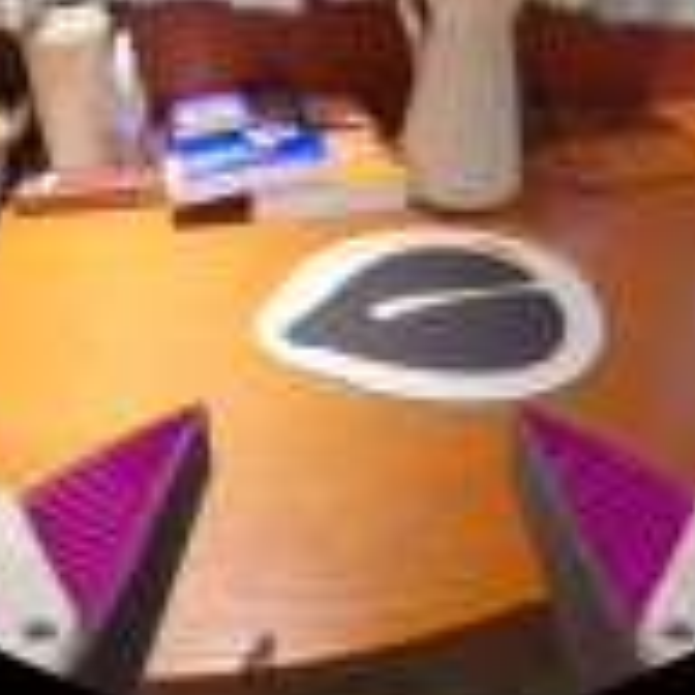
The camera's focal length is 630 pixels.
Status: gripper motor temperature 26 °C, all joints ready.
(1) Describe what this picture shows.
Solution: A gripper with purple ridged fingers reaches over a wooden desk holding a white and dark grey leaf-shaped mat, with books, a clear bottle and a pale pitcher behind it.
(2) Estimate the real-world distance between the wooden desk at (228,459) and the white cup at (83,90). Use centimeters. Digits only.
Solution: 38.5
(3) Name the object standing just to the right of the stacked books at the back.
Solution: A pale pitcher
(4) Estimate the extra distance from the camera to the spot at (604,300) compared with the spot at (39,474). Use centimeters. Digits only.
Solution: 14.5
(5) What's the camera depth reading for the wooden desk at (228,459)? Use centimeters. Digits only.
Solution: 37.1
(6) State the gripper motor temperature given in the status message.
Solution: 26 °C
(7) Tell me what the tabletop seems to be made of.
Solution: Wood
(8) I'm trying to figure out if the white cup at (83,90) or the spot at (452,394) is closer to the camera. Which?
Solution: spot at (452,394)
